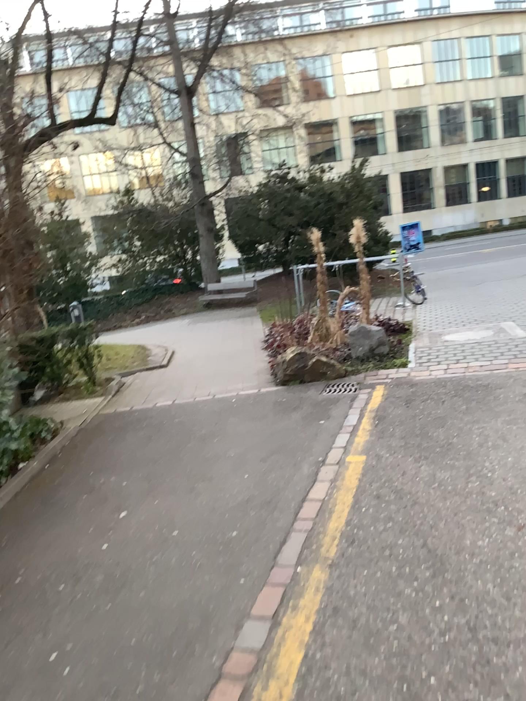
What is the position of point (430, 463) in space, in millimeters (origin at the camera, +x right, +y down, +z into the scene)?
(1118, 797, 3855)

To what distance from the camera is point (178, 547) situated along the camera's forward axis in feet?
10.4

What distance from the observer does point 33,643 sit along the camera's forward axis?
8.15 ft

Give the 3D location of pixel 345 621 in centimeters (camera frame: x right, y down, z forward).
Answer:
(34, 113, 236)

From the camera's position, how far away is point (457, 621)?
224 cm

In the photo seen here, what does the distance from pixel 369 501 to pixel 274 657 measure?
54.1 inches

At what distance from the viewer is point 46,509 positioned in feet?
12.9

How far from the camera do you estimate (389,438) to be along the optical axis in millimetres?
4461

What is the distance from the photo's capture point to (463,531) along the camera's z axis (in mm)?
2896

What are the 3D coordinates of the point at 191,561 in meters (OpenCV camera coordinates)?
(-0.36, 1.13, 3.01)

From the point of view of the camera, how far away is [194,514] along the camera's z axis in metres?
3.56

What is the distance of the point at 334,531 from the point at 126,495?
159 cm

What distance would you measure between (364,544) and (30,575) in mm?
1763

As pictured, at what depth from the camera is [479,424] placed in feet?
14.6

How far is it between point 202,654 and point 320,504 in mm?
1364

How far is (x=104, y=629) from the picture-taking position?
2.52 metres
